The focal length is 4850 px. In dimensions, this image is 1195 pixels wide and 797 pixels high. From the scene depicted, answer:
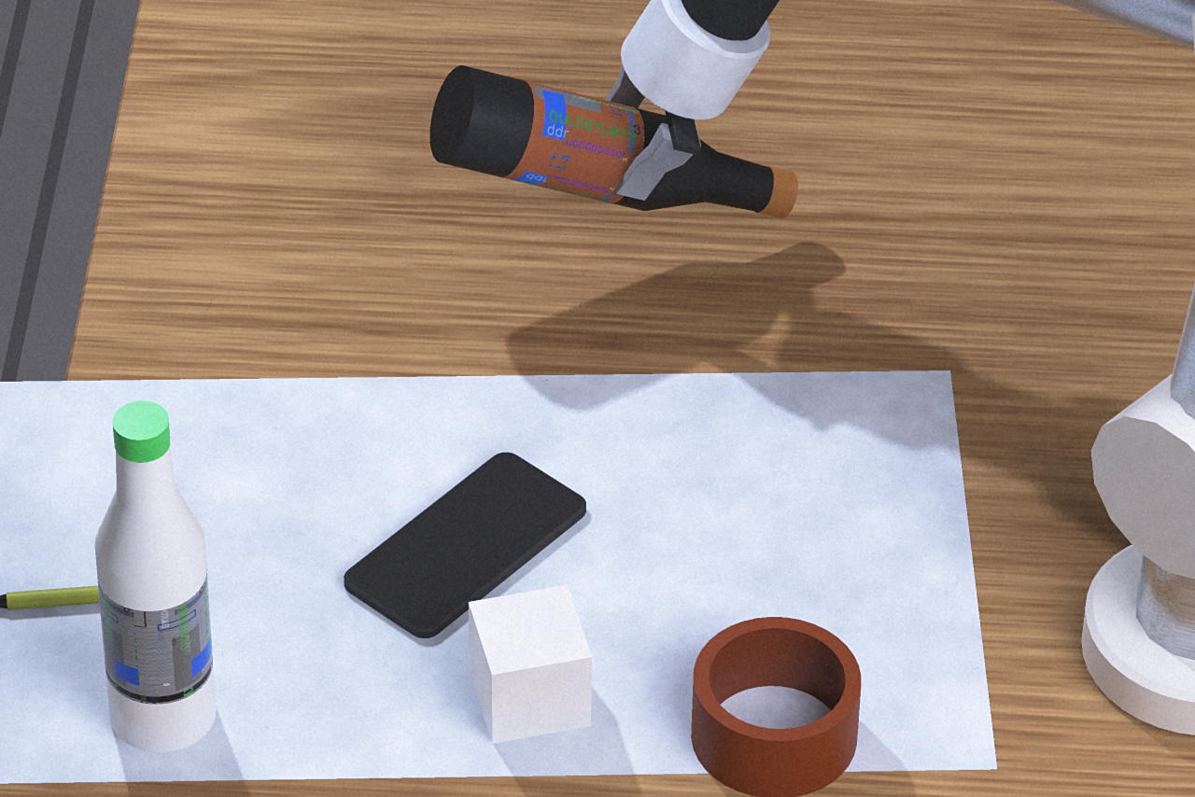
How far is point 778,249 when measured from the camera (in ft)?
9.912

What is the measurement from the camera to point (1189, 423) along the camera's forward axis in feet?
8.549

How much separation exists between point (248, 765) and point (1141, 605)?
511 millimetres

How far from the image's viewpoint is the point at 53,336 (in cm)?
421.0

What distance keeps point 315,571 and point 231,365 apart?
0.183 meters

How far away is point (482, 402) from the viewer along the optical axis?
291.9 cm

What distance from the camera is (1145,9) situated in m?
2.500

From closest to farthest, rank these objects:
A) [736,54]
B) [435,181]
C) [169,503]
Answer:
[169,503], [736,54], [435,181]

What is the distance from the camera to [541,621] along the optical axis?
8.898 feet

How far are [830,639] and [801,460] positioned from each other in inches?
7.75

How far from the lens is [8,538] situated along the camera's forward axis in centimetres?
283.3

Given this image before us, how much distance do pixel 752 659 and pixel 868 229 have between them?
400 millimetres

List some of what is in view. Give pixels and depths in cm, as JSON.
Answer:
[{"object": "pen", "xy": [49, 597], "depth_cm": 278.7}]

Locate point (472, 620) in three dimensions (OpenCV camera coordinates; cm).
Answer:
(-7.0, 12.4, 271.7)

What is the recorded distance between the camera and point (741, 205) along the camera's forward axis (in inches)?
117.43

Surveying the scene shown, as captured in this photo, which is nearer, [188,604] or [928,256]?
[188,604]

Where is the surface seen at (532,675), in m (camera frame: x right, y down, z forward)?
(-0.036, 0.154, 2.691)

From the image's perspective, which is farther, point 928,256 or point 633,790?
point 928,256
